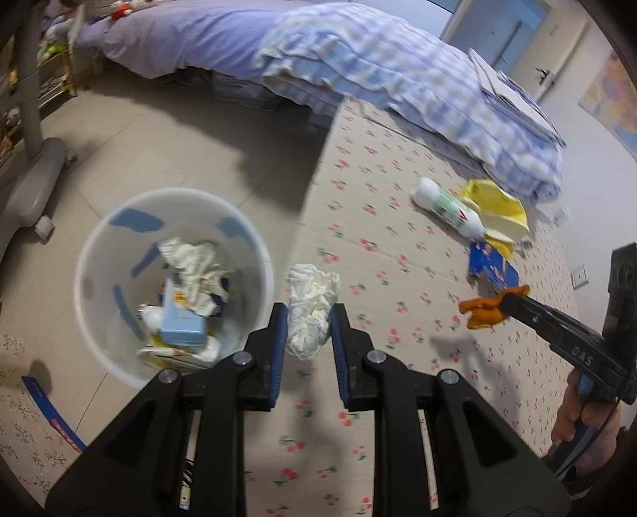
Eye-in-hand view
* **pixel x=505, y=304 z-depth:** 0.154 meters
* **camera distance pixel x=215, y=128 minus pixel x=390, y=120:** 0.337 meters
* **viewer distance to pixel x=296, y=247:** 0.208 meters
